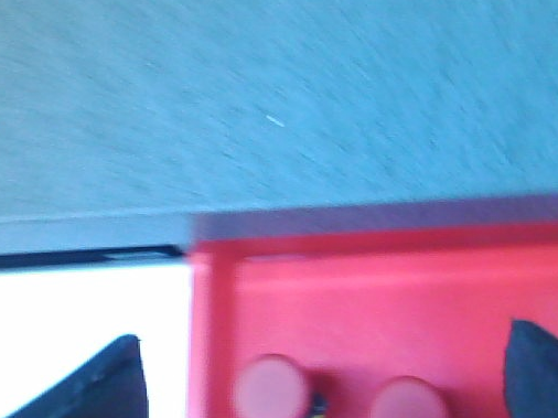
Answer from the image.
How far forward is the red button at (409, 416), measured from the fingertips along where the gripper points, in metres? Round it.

Estimated 0.11 m.

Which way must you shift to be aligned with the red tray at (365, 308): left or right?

I'd say right.

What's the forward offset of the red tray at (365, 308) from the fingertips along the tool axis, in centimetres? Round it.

21 cm forward.

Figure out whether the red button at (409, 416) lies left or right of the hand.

Should be right.

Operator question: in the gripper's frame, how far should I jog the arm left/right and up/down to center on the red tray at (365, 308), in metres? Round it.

Shift 0.03 m right and 0.11 m down.

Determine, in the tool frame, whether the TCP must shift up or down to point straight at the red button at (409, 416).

Move down.

